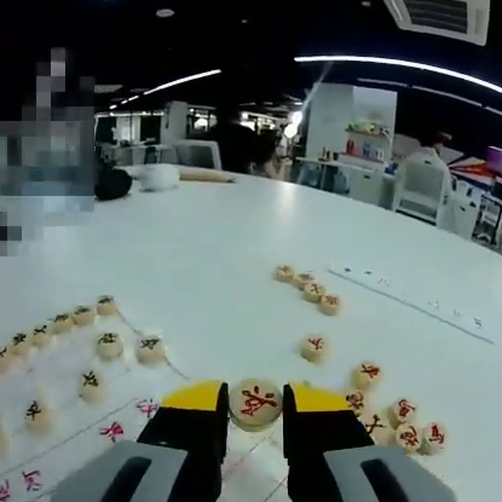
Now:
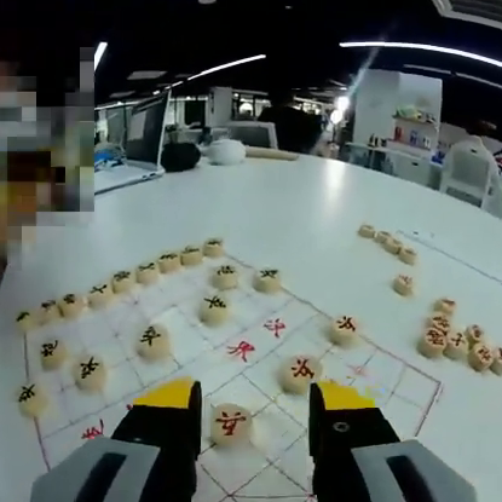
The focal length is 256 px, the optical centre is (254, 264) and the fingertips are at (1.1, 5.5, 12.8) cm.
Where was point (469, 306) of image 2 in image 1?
[401, 369]
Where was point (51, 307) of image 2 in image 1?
out of view
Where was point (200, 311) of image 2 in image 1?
[79, 386]
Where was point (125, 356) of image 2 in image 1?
[17, 427]
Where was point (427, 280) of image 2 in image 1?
[349, 337]
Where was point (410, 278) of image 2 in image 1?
[324, 340]
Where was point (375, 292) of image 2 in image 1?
[276, 361]
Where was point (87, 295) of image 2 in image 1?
out of view
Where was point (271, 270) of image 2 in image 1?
[152, 339]
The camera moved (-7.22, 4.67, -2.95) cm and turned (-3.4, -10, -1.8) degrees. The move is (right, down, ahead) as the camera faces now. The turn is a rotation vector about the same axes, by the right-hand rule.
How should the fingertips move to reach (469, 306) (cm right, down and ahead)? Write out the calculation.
Match in image 1: (401, 369)
Lens distortion: too large to triangulate
Depth by eye ≈ 21.9 cm
Right of the camera ≈ 25.5 cm
Down from the camera ≈ 5.0 cm
From the fingertips = (right, down, depth) - fingertips = (25.5, 5.0, 21.9) - (1.1, 5.5, 12.8) = (24.4, -0.5, 9.1) cm
Is that point where the fingertips would close? no
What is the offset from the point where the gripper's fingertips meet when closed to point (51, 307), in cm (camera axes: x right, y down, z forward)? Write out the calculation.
Match in image 1: out of view, so can't triangulate
Depth by eye ≈ 18.9 cm
Right of the camera ≈ -19.9 cm
Down from the camera ≈ 4.3 cm
From the fingertips = (right, down, depth) - fingertips = (-19.9, 4.3, 18.9) - (1.1, 5.5, 12.8) = (-21.0, -1.2, 6.1) cm
Is that point where the fingertips would close? no
